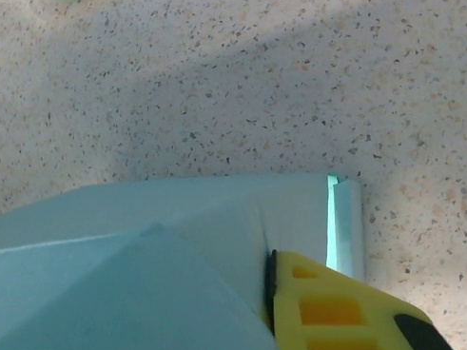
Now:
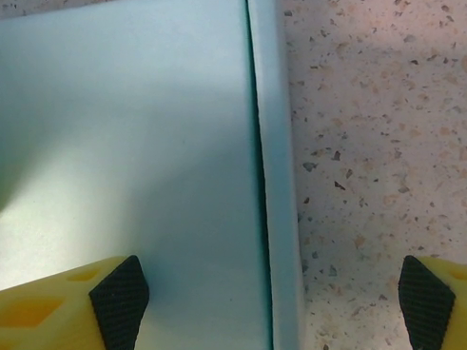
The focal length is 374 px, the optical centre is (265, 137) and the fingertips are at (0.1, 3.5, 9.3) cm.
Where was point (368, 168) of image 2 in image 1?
[391, 137]
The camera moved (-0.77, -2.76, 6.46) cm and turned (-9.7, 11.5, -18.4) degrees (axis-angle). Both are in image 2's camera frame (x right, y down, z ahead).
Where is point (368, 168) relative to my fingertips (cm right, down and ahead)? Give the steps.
Same point in image 1: (391, 137)
Lens distortion: small
Without the rotation = (391, 137) rotated by (9.7, -11.5, 18.4) degrees = (317, 102)
Disparity in y = 102 - 168 = -66 px
Pixels from centre = 102 - 137 = -35 px
Depth = (focal length * move down - pixels from centre * move ahead) / disparity = (374 * (-2.76) - (-35) * 6.46) / (-66) = (-1032.24 - (-226.1)) / (-66) = -806.14 / (-66) = 12.2 cm
Right of the camera = (x - centre x) * depth / focal length = (368 - 265) * 12.2 / 374 = 3.4 cm
Down from the camera = (y - centre y) * depth / focal length = (168 - 137) * 12.2 / 374 = 1.0 cm
From the fingertips = (right, down, depth) - fingertips = (3.4, 1.0, 12.2) - (0.1, 3.5, 9.3) = (3.3, -2.5, 2.9) cm
Between the fingers? no
